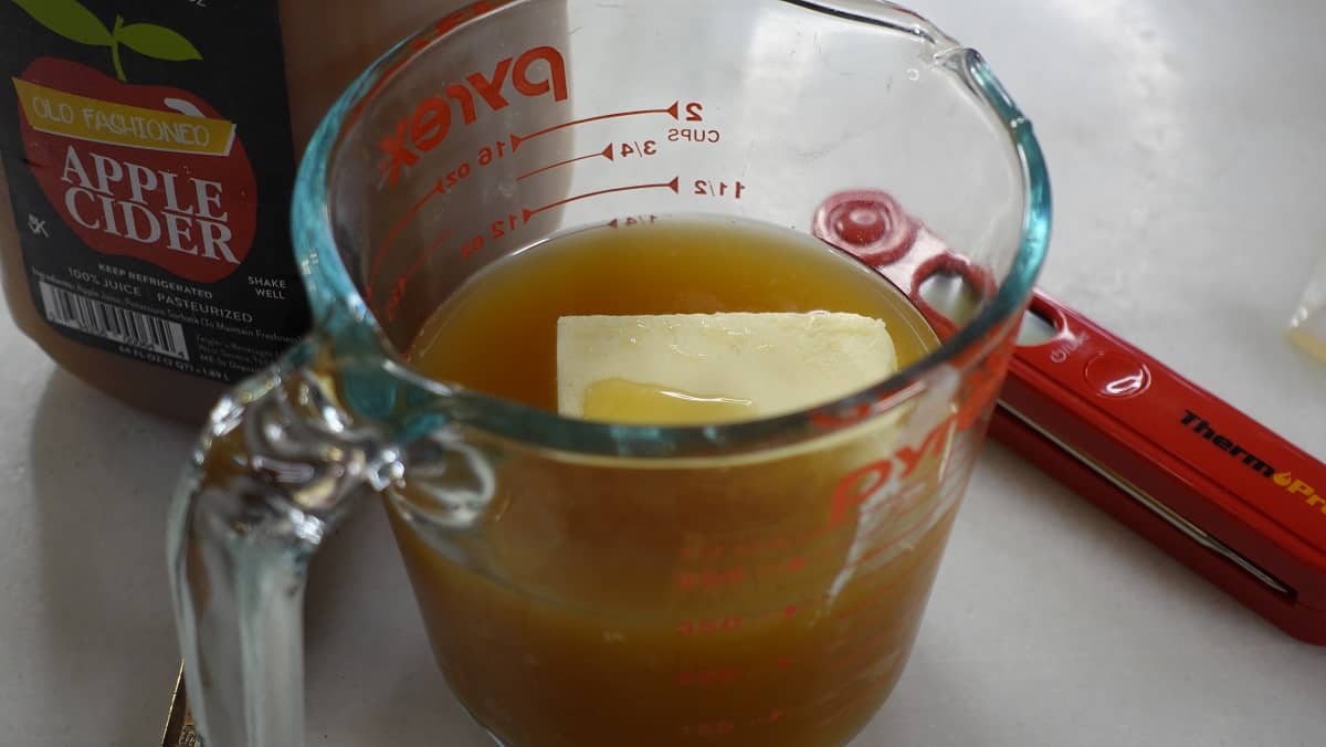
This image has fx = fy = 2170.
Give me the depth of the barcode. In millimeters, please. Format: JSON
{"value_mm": 452}
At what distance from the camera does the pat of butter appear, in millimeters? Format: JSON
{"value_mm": 396}
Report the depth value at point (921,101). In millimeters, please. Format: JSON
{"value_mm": 405}
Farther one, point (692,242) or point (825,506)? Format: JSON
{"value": "point (692,242)"}
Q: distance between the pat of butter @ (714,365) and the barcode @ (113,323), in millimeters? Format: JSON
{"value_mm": 136}
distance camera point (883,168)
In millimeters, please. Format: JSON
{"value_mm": 425}
